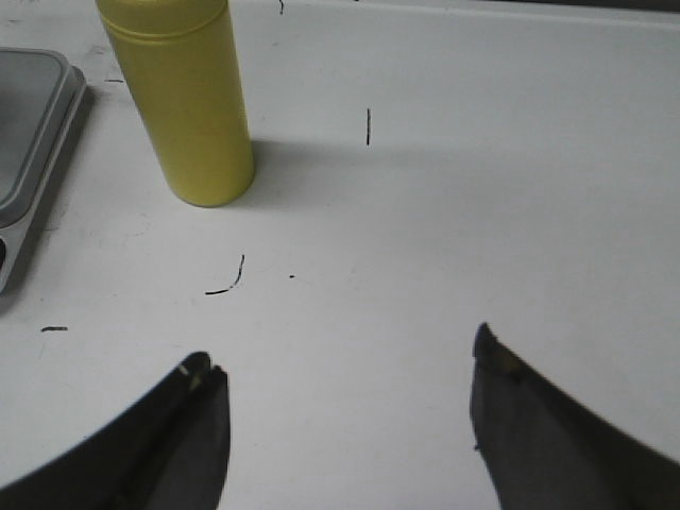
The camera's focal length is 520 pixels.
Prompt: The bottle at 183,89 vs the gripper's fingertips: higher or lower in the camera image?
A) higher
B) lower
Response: A

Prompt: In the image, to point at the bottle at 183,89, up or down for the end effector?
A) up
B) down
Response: A

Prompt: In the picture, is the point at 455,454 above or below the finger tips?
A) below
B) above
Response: A

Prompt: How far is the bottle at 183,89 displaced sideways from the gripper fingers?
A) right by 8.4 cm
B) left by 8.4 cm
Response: B

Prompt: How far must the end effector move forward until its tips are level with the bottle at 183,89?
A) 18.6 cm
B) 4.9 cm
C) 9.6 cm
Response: A

